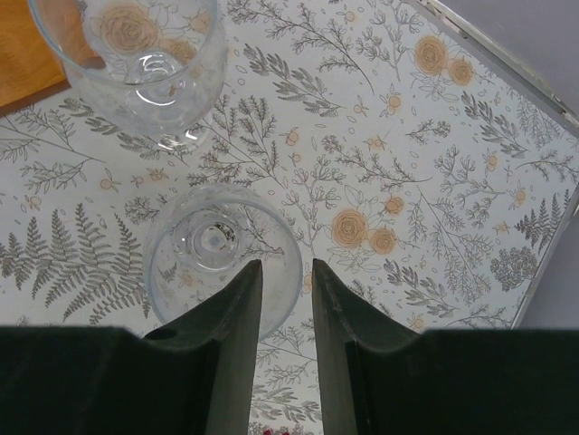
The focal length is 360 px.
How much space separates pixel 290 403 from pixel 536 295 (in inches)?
12.89

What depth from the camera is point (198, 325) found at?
7.9 centimetres

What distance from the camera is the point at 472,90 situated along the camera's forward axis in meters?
0.388

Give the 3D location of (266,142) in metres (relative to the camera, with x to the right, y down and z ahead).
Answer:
(-0.022, -0.074, 0.336)

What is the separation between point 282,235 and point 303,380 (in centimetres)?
15.2

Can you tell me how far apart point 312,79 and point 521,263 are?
32.7 centimetres

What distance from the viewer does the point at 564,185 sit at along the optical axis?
43.0 centimetres

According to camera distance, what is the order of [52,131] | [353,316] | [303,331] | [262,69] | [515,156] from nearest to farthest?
[353,316]
[52,131]
[262,69]
[303,331]
[515,156]

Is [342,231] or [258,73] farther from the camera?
[342,231]

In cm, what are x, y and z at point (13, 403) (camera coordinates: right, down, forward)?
(-2.3, 1.5, 3.0)

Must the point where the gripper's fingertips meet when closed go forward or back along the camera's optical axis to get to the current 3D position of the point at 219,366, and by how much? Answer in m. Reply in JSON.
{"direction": "back", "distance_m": 0.088}

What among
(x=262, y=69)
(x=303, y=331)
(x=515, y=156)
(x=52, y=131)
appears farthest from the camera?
(x=515, y=156)

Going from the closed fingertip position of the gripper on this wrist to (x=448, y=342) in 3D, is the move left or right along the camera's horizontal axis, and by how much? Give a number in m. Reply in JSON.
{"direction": "right", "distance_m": 0.016}

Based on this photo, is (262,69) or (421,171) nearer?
(262,69)

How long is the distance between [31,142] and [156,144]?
0.098m

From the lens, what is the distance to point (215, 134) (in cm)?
32.4

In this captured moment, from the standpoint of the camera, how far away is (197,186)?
0.322 meters

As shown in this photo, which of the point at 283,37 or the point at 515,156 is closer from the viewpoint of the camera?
the point at 283,37

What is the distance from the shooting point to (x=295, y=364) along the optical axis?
1.182 feet

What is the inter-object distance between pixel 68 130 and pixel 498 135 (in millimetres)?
437

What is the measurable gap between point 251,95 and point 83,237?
0.636ft

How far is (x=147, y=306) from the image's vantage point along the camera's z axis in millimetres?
320

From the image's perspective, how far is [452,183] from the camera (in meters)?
0.390

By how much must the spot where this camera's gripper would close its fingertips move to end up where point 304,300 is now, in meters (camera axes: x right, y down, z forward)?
(0.016, 0.060, 0.208)

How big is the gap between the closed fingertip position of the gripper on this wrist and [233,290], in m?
0.046

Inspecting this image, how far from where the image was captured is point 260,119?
333mm

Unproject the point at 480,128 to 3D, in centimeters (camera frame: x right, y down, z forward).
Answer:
(21.3, -10.4, 39.4)
